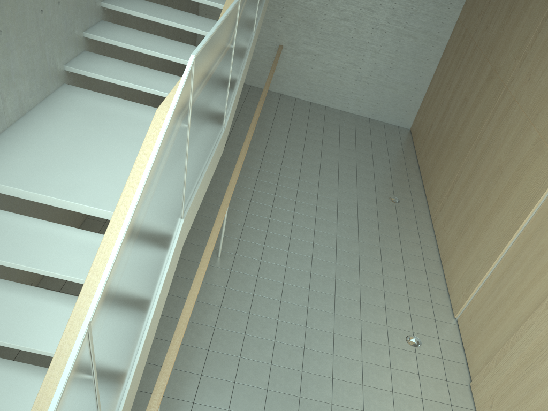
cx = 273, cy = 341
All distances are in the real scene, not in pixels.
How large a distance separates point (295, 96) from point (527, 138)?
232 inches

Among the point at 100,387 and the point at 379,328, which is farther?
the point at 379,328

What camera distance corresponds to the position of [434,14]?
27.1ft

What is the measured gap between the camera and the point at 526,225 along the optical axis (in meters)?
4.67

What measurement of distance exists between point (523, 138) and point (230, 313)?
3802 millimetres

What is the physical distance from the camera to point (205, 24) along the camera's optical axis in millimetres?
4822

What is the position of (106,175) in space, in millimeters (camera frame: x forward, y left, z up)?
(3395, 1253, 1242)

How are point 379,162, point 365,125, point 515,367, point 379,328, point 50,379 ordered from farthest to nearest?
point 365,125
point 379,162
point 379,328
point 515,367
point 50,379

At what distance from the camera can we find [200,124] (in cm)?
301

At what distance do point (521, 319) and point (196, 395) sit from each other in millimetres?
3192

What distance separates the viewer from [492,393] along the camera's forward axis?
4.54 meters

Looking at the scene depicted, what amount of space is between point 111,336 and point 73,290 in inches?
118

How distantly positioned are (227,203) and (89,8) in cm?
222

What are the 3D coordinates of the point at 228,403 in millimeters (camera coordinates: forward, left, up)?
(4174, 420, -571)

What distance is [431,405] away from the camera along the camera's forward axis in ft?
15.4

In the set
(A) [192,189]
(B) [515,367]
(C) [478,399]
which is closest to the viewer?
(A) [192,189]

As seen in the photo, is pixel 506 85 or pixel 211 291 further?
pixel 506 85

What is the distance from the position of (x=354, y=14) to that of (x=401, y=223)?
4.46m

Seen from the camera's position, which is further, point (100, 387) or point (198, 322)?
point (198, 322)

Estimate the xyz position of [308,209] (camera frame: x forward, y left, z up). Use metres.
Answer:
(6.71, -0.51, 1.95)

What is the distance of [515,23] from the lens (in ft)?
19.4

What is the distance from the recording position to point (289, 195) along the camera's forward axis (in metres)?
6.87

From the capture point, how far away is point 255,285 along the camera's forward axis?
534 cm
